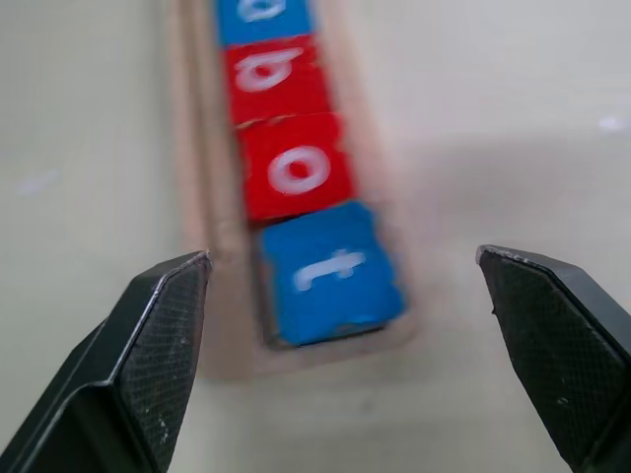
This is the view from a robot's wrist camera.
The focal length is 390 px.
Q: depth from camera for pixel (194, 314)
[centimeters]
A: 8.5
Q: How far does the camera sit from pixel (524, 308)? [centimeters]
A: 8.0
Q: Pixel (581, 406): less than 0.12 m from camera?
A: Yes.
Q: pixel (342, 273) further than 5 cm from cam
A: Yes.
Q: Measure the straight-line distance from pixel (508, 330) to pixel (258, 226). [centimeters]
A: 6.6
